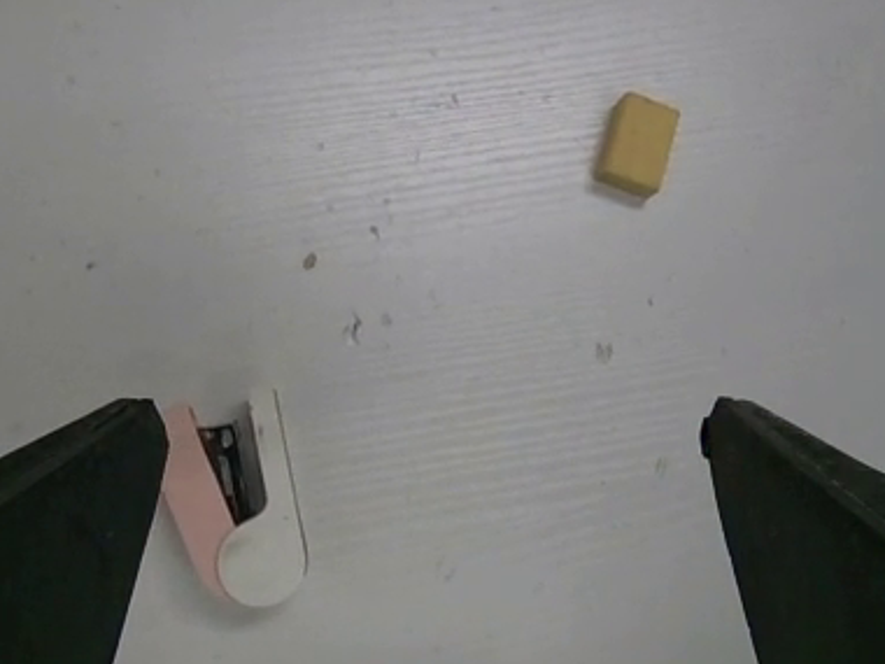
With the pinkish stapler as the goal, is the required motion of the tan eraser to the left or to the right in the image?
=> Left.
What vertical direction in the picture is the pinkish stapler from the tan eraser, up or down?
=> Down.
